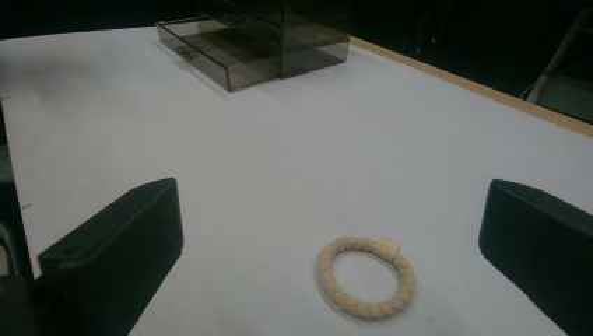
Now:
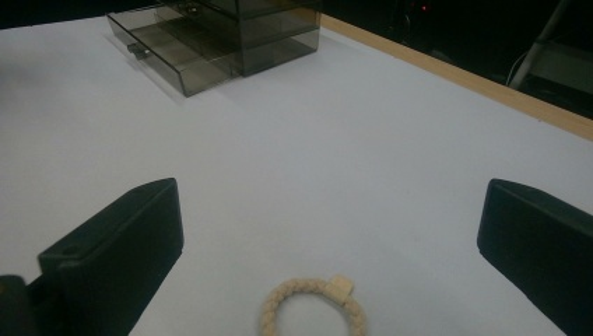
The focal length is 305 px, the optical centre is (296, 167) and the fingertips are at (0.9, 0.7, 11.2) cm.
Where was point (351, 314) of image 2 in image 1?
[401, 266]
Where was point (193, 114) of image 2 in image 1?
[238, 106]
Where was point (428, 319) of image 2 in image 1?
[471, 277]
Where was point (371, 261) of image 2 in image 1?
[413, 228]
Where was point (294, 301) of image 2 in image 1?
[346, 256]
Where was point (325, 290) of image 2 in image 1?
[374, 247]
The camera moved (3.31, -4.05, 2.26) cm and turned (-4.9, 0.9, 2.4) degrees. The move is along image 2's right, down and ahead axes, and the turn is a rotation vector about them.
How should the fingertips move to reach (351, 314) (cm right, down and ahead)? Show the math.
Same point in image 1: (401, 266)
Lens distortion: small
Without the rotation = (401, 266) rotated by (4.9, -0.9, -2.4) degrees = (397, 233)
Parallax in y = 233 - 314 = -81 px
Pixels from centre = 233 - 167 = 66 px
Depth = (focal length * move down - pixels from centre * move ahead) / parallax = (305 * (-4.05) - 66 * 2.26) / (-81) = (-1235.25 - 149.16) / (-81) = -1384.41 / (-81) = 17.1 cm
Right of the camera = (x - centre x) * depth / focal length = (351 - 296) * 17.1 / 305 = 3.1 cm
Down from the camera = (y - centre y) * depth / focal length = (314 - 167) * 17.1 / 305 = 8.2 cm
Offset = (right, down, depth) - fingertips = (3.1, 8.2, 17.1) - (0.9, 0.7, 11.2) = (2.2, 7.5, 5.9) cm
Between the fingers? no
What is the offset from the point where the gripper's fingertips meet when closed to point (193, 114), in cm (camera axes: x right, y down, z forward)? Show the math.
Same point in image 1: (238, 106)
Lens distortion: small
Without the rotation = (238, 106) rotated by (4.9, -0.9, -2.4) degrees = (229, 81)
Parallax in x = 229 - 193 = 36 px
Pixels from centre = 229 - 296 = -67 px
Depth = (focal length * move right - pixels from centre * move ahead) / parallax = (305 * 3.31 - (-67) * 2.26) / 36 = (1009.55 - (-151.42)) / 36 = 1160.97 / 36 = 32.2 cm
Right of the camera = (x - centre x) * depth / focal length = (193 - 296) * 32.2 / 305 = -10.9 cm
Down from the camera = (y - centre y) * depth / focal length = (114 - 167) * 32.2 / 305 = -5.6 cm
Offset = (right, down, depth) - fingertips = (-10.9, -5.6, 32.2) - (0.9, 0.7, 11.2) = (-11.8, -6.3, 21.0) cm
Between the fingers? no
